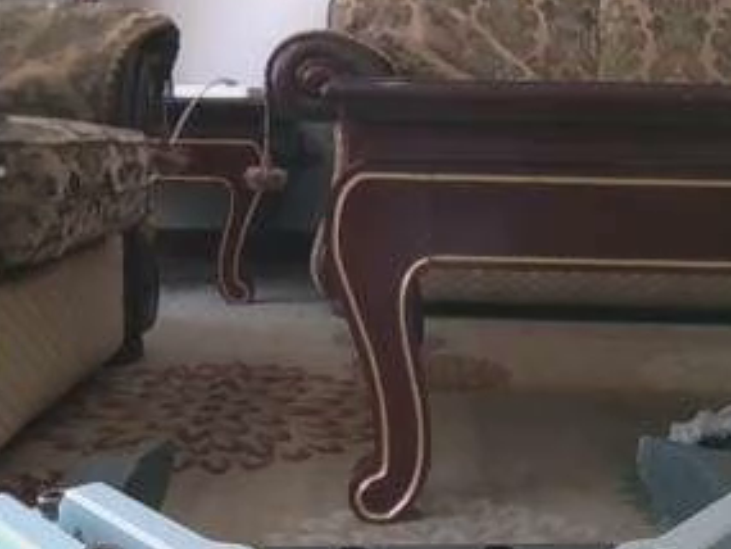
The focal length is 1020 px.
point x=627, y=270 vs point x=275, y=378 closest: point x=627, y=270
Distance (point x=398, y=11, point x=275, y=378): 1.41 m
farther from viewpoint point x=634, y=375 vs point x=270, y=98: point x=270, y=98
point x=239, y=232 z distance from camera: 2.43 m
